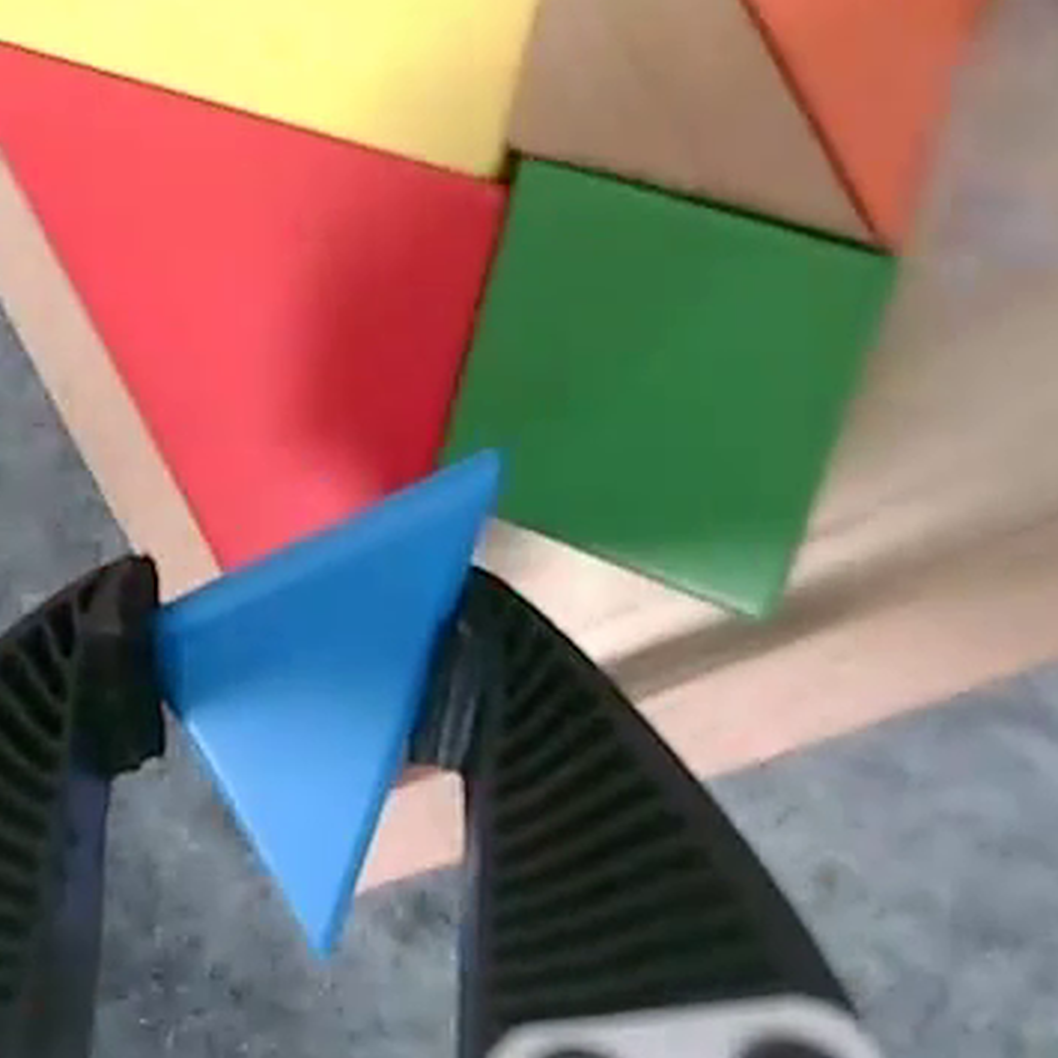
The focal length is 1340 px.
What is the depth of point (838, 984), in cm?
8.2
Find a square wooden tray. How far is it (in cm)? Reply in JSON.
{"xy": [871, 654], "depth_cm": 12.5}
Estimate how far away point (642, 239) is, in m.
0.125
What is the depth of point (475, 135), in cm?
13.0
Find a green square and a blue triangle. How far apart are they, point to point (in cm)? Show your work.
Green square: at (678, 368), depth ≈ 12.6 cm
Blue triangle: at (314, 713), depth ≈ 11.7 cm
Offset in the image plane ≈ 4.5 cm
Depth offset = 12.6 - 11.7 = 0.9 cm
Total distance = sqrt(offset in the image plane^2 + depth offset^2) = sqrt(4.5^2 + 0.9^2) = 4.6 cm
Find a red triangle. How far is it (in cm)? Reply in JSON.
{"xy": [272, 296], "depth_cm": 14.2}
